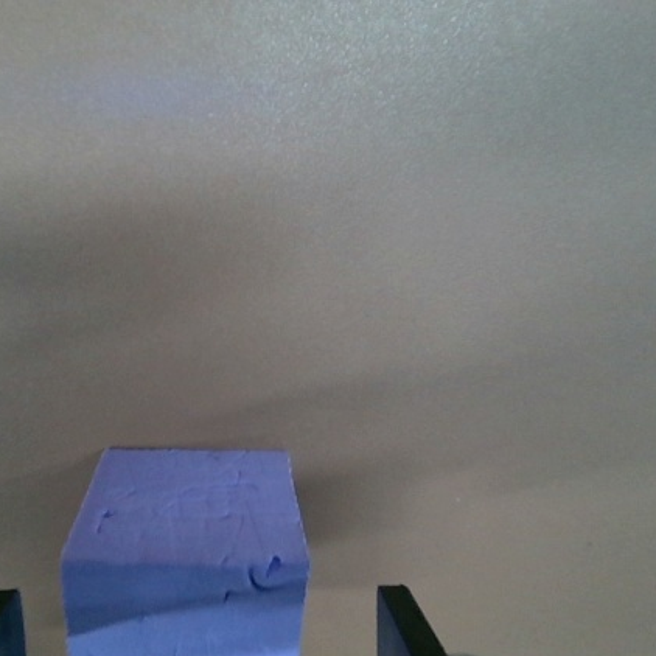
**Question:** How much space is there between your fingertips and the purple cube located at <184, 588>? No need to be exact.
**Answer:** 1 inch

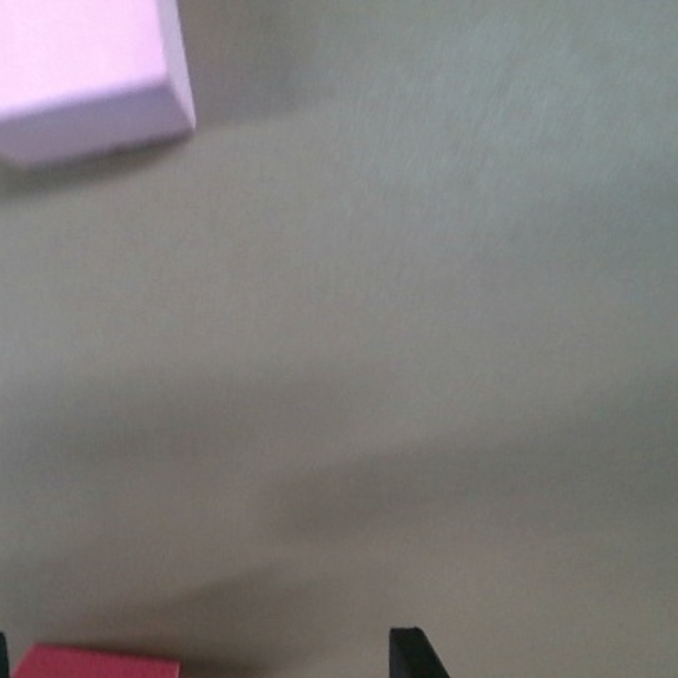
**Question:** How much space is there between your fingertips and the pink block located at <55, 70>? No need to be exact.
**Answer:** 6 inches

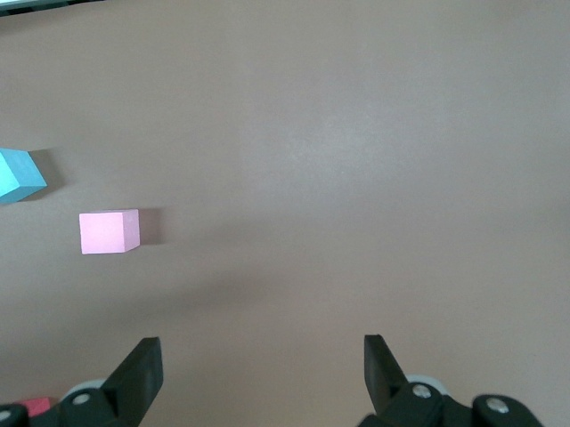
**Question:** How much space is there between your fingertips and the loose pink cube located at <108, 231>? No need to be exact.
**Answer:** 16 inches

